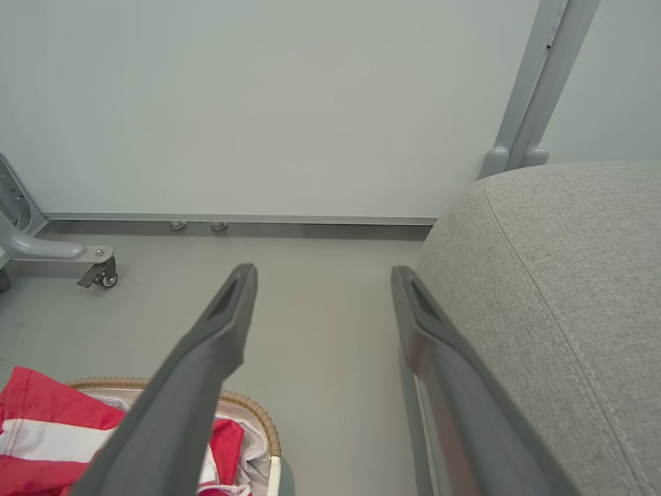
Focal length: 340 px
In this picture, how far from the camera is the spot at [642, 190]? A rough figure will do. 29 centimeters
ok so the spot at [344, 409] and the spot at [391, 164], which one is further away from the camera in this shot the spot at [391, 164]
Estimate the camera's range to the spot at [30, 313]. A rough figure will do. 61 centimeters
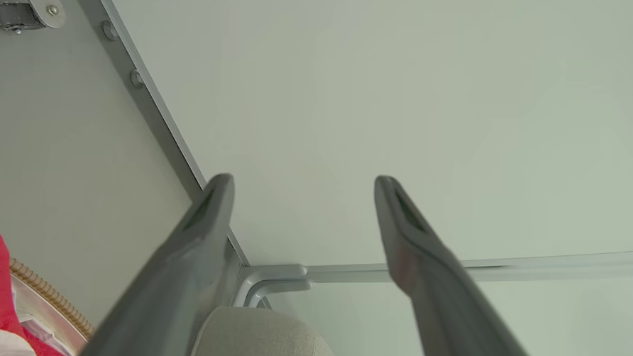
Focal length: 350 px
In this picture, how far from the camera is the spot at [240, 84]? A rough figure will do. 61 centimeters
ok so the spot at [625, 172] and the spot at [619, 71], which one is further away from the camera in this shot the spot at [625, 172]
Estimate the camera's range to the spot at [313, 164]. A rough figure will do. 71 centimeters
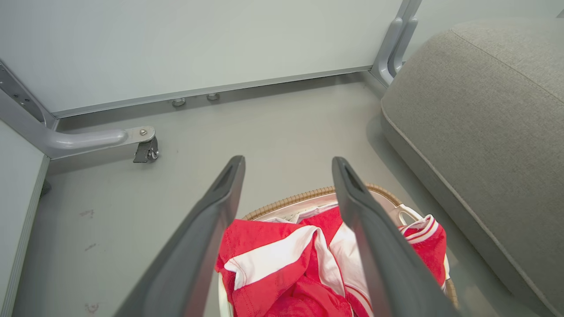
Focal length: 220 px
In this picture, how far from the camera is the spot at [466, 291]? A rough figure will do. 41 centimeters
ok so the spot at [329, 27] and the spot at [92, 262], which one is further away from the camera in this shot the spot at [329, 27]
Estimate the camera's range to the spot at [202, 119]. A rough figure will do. 63 centimeters
